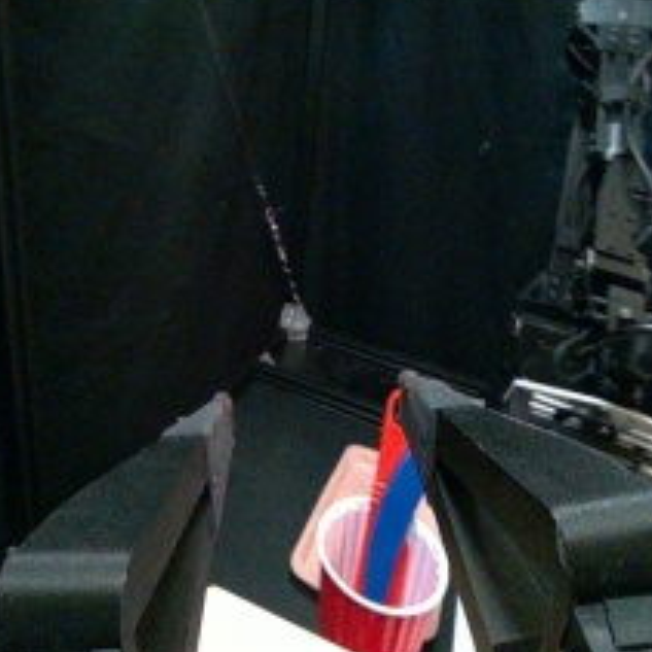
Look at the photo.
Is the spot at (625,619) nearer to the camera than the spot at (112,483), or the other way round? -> spot at (625,619)
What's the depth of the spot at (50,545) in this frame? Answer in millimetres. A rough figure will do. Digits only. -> 74
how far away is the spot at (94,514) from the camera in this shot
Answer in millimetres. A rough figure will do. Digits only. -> 82
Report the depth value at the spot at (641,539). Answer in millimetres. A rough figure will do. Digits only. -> 74
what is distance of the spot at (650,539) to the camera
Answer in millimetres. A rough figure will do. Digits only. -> 74
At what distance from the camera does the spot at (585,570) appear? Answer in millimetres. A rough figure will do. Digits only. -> 73
